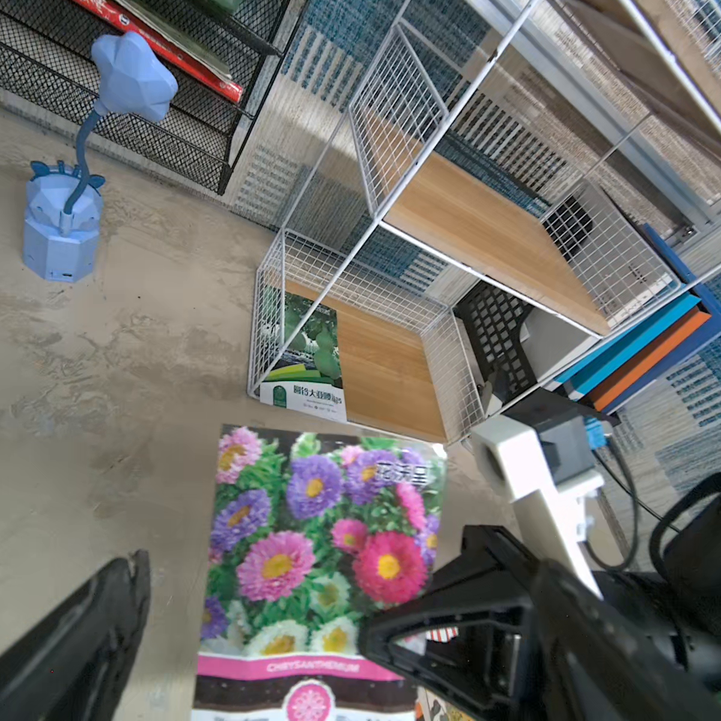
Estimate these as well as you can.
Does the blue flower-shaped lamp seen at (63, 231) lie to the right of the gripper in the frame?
no
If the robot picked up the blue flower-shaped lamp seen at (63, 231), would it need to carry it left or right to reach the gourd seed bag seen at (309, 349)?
right
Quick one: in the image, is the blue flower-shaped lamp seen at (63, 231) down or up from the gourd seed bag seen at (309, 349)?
up
